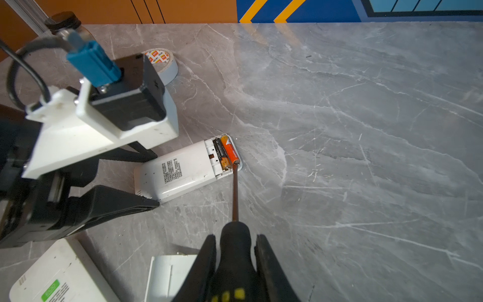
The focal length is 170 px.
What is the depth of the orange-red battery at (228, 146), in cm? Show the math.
Physical span ≈ 4.1 cm
Edges: (223, 135), (237, 164)
Span in the image = sqrt((237 - 223)^2 + (164 - 135)^2) = 32 px
Distance = focal length * physical span / span in the image = 170 * 4.1 / 32 = 21.8 cm
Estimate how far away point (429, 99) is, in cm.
24.1
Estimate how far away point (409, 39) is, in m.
0.32
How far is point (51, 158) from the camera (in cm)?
10.0
